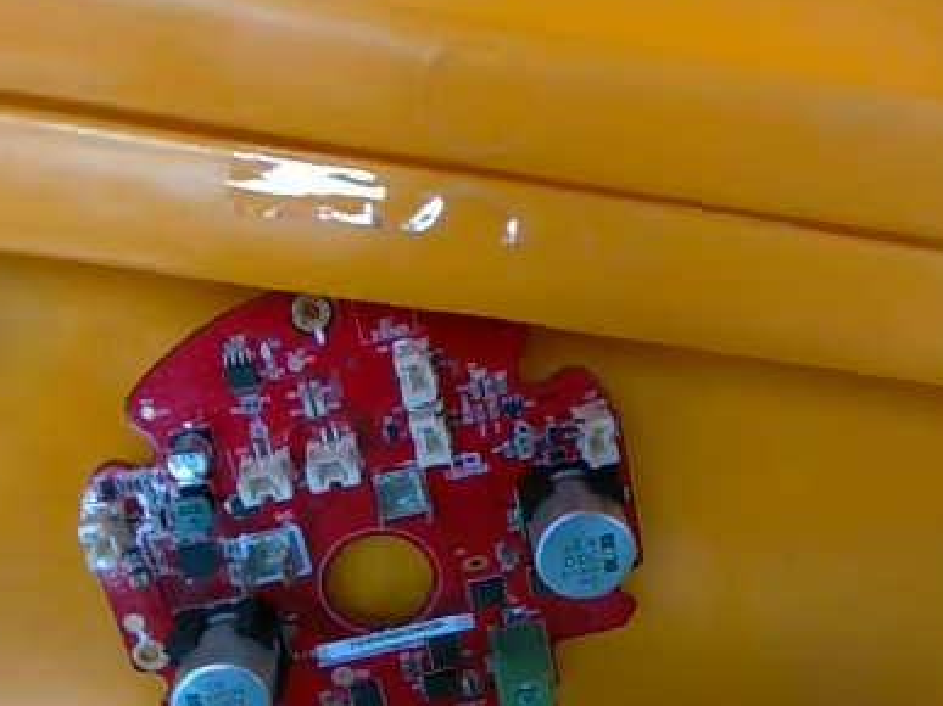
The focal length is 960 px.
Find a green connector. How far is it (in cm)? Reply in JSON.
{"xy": [525, 673], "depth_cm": 16.4}
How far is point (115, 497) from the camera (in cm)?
15.8
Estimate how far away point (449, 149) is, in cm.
10.0
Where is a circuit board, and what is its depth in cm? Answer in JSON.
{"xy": [264, 446], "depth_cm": 15.7}
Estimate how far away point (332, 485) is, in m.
0.157
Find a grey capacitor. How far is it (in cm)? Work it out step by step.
Pixel: (573, 539)
Opposite edges: (536, 507), (622, 576)
Size in pixels = √((622 − 536)² + (576 − 507)²) = 110 px
True size ≈ 1.7 cm
Distance = focal length × true size ÷ size in pixels = 960 × 1.7 ÷ 110 = 14.8 cm
